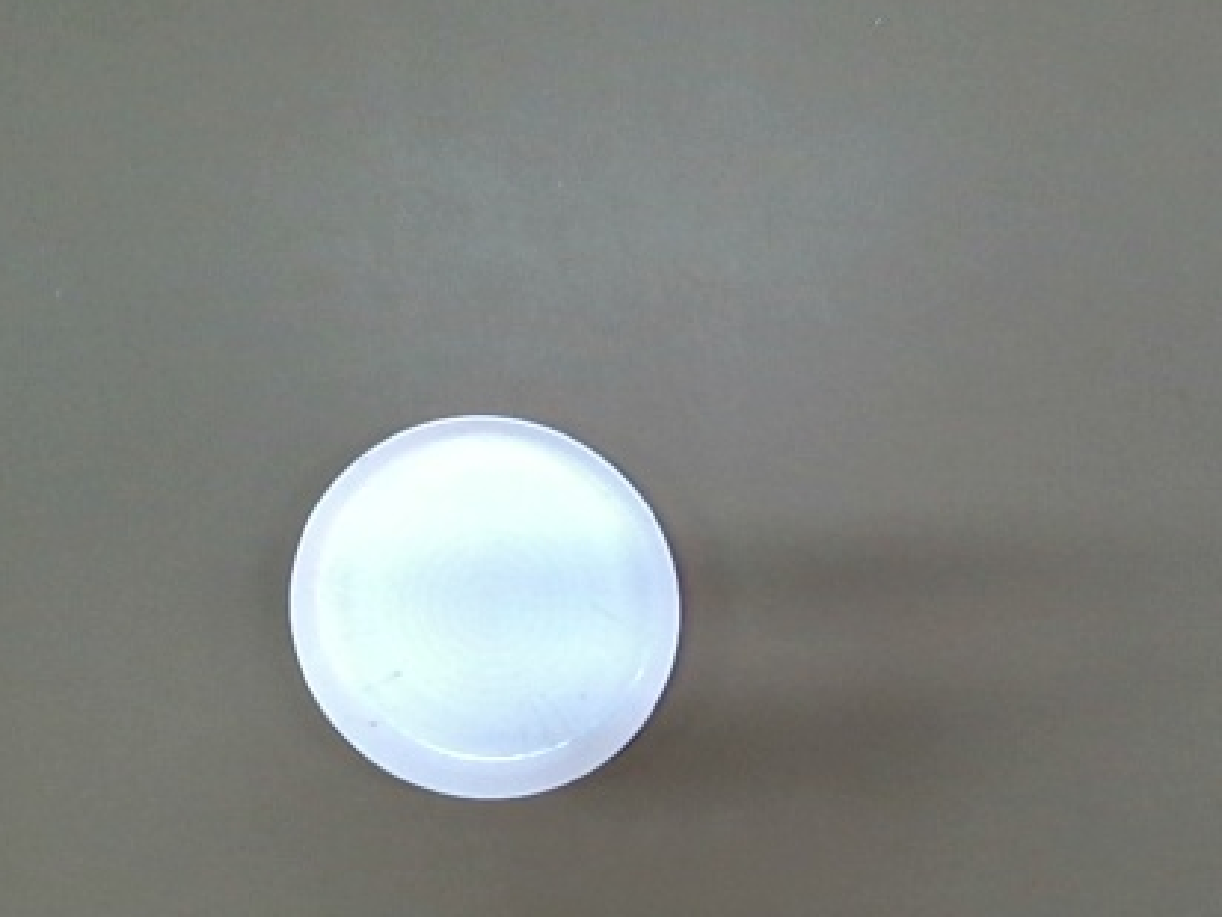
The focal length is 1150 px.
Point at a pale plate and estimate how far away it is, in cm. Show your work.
Position in the image: (481, 609)
Edges: (289, 608), (680, 608)
Size in pixels = 680 - 289 = 391 px
Actual size: about 18.5 cm
Distance from the camera = focal length * actual size / size in pixels = 1150 * 18.5 / 391 = 54.4 cm
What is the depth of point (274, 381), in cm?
53.7
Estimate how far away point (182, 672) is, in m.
0.562
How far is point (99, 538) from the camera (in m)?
0.551
